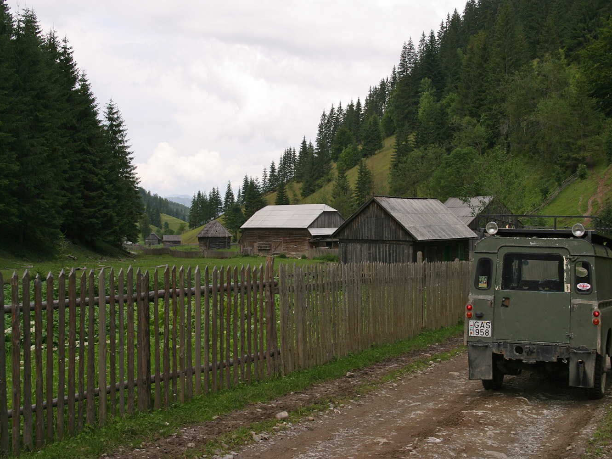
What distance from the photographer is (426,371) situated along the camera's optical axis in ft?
28.6

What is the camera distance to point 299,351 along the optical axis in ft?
26.8

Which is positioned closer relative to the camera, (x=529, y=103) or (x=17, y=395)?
(x=17, y=395)

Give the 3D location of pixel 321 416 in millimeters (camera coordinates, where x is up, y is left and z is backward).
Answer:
(-2399, -202, -6192)

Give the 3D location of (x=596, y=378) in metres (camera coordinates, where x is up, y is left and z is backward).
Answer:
(-2.05, -4.01, -6.58)

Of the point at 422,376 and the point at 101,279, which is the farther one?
the point at 422,376

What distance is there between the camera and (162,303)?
596 inches

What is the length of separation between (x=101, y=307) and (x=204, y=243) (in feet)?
238

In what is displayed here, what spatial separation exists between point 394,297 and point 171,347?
5.71 metres

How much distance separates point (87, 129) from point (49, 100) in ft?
23.4

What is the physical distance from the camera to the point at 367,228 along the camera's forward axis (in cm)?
2970

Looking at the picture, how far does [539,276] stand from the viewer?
7.13 meters

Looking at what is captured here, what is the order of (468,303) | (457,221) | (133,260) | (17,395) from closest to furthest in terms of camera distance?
(17,395)
(468,303)
(457,221)
(133,260)

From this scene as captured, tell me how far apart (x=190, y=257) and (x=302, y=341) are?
48962 mm

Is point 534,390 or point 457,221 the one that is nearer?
point 534,390

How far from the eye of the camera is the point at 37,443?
16.0 ft

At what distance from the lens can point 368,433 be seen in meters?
5.58

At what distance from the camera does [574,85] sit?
63033 mm

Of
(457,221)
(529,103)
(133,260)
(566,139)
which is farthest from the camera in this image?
(529,103)

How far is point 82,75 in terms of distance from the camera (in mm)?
47566

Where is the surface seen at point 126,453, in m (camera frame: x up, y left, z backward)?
(-2.23, 1.79, -4.86)

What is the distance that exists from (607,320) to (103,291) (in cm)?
670

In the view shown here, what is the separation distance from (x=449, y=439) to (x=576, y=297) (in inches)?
115
